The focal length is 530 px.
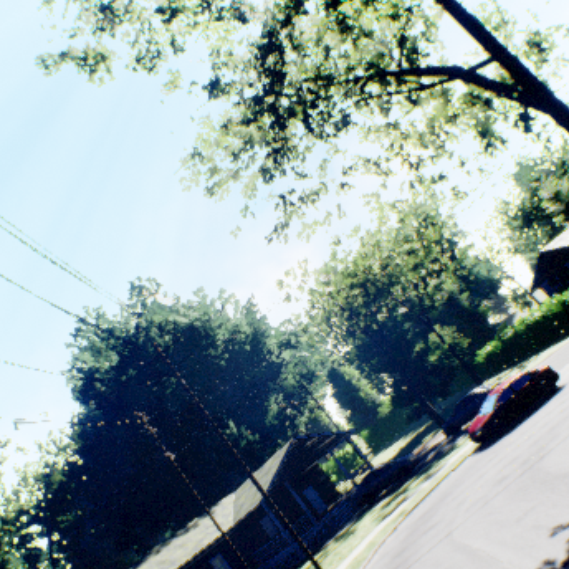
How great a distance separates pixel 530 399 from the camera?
2431 centimetres

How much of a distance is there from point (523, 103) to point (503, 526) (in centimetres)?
1122

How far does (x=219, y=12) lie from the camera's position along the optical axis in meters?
15.5

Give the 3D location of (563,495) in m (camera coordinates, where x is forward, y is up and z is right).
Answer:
(11.86, -4.93, 6.42)

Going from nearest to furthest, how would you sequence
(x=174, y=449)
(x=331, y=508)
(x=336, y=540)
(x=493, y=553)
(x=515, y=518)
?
(x=493, y=553)
(x=515, y=518)
(x=336, y=540)
(x=331, y=508)
(x=174, y=449)

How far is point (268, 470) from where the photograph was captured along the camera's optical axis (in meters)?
36.3

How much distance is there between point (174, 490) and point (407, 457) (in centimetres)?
2440

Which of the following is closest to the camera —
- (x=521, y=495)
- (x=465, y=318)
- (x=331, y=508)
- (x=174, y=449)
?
(x=521, y=495)

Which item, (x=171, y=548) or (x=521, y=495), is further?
(x=171, y=548)

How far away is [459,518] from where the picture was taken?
15856 mm

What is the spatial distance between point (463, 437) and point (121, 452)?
34.9m

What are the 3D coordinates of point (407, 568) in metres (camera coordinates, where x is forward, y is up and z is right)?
(14.75, -8.47, 3.65)

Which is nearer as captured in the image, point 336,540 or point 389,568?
point 389,568

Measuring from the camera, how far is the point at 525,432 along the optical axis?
2073cm

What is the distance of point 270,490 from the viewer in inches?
1326

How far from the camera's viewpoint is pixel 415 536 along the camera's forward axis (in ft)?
57.3

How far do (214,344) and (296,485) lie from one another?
71.1ft

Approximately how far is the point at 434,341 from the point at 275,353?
806 inches

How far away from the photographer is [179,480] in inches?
1852

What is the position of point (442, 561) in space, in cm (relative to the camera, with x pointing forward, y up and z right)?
(1322, -739, 417)

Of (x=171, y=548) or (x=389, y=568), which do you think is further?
(x=171, y=548)

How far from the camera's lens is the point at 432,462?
102 feet

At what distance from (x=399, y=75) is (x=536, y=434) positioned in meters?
13.4
